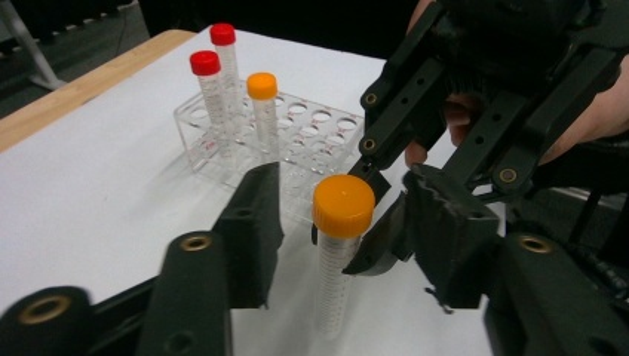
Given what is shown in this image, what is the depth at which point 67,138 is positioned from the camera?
0.359 metres

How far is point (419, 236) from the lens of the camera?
0.298 feet

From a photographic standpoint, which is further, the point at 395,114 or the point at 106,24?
the point at 106,24

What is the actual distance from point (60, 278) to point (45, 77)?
5.479 feet

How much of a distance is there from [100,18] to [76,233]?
2.416m

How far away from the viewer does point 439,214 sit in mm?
78

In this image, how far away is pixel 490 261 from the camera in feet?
0.237

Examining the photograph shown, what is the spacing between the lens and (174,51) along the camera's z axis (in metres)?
0.512

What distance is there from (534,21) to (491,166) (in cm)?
5.1

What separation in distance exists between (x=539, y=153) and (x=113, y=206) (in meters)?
0.323

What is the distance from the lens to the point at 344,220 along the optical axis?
0.338ft

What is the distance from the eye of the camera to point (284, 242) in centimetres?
27.4

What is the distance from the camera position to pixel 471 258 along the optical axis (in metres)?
0.072

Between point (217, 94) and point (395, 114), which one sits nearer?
point (395, 114)

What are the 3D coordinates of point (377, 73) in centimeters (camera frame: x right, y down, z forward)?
(9.2, -15.4, 47.1)

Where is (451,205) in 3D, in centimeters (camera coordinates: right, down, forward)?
(3.2, 0.6, 7.6)

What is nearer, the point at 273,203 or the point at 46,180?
the point at 273,203
